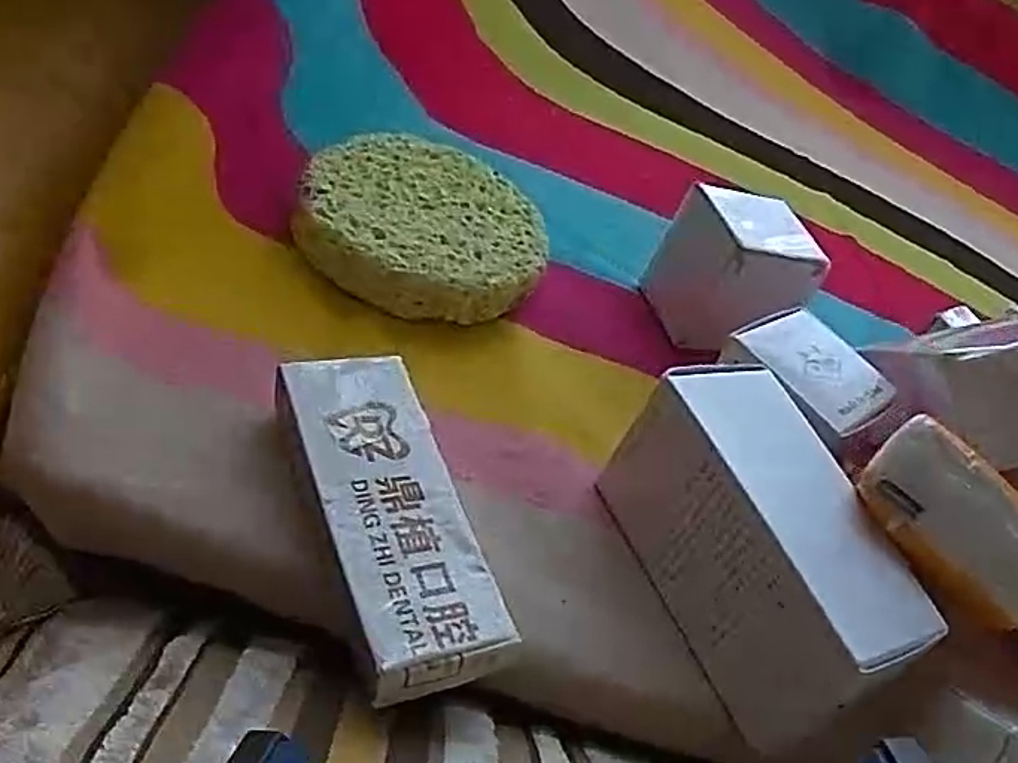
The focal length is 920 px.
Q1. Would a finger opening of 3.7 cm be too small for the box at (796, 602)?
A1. yes

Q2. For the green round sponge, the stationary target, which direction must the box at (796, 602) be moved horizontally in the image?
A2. left

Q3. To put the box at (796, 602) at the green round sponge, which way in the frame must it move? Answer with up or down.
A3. up

